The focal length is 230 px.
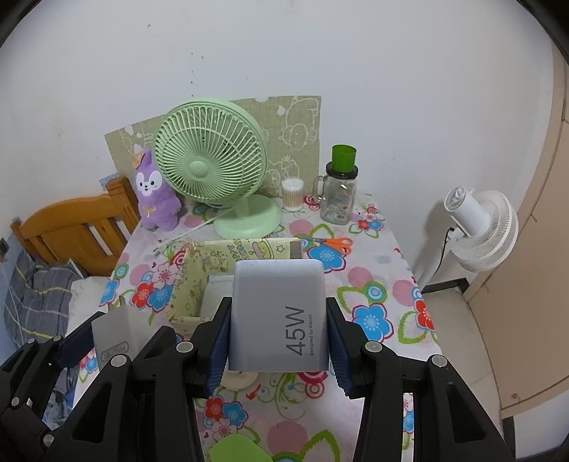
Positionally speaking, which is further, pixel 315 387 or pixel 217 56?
pixel 217 56

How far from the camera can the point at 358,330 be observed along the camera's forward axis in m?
0.09

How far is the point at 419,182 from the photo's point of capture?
64.7 cm

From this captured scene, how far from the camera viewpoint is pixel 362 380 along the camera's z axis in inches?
2.41

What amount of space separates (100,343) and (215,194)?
1.099 ft

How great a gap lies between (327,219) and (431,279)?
964 mm

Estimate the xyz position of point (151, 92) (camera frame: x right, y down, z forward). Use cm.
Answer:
(-32.4, -35.2, 41.9)

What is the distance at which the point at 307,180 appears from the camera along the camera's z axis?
2.081 ft

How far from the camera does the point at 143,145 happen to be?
20.11 inches

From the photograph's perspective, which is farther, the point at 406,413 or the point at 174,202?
the point at 174,202

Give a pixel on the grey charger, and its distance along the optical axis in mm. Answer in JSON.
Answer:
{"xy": [118, 333], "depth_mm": 100}

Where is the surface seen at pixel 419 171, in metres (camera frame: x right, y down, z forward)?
(0.431, -0.196, 0.620)

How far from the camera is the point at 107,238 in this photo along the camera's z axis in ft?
2.20

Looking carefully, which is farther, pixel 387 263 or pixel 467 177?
pixel 467 177

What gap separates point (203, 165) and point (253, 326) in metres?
0.32

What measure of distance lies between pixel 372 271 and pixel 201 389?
0.44 m

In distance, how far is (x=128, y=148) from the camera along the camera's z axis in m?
0.51

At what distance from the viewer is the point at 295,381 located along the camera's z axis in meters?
0.29
